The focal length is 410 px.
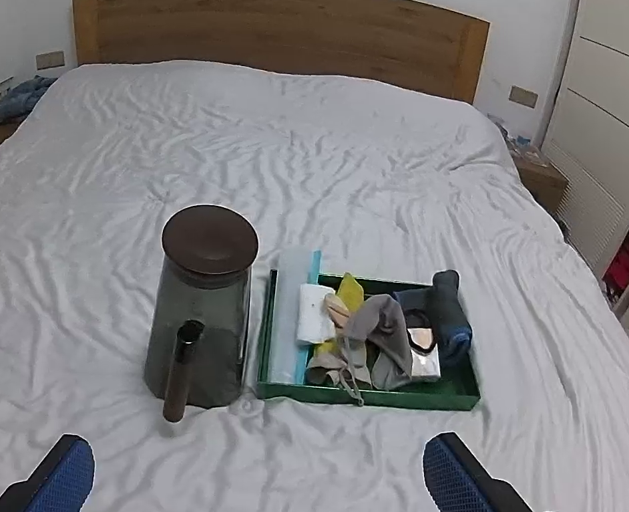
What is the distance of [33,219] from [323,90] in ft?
3.255

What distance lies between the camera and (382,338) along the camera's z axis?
0.476 m

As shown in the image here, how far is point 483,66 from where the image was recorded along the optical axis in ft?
5.422

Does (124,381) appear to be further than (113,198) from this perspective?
No

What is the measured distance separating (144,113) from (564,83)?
180.7 centimetres

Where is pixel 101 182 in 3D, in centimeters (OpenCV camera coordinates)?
(-45.2, -17.2, 79.7)

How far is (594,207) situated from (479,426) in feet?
4.795

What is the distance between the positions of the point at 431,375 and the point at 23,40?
202.4 centimetres

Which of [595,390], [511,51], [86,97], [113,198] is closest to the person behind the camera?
[595,390]

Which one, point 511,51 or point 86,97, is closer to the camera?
point 86,97

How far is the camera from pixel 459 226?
84.7cm

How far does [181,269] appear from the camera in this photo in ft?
0.884

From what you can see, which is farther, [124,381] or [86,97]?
[86,97]

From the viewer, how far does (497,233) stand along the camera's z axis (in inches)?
33.95

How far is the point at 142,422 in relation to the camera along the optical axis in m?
0.388

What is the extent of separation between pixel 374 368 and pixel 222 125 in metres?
0.865

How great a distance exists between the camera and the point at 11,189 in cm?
74.7

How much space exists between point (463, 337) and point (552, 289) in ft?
1.257

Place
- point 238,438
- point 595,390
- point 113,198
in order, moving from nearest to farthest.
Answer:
point 238,438
point 595,390
point 113,198

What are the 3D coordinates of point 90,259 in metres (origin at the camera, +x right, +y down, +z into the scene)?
(-0.353, -0.002, 0.584)

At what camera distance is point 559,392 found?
1.677ft

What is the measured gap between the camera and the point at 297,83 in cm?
132.3

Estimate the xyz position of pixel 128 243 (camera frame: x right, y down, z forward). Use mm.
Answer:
(-304, -27, 630)
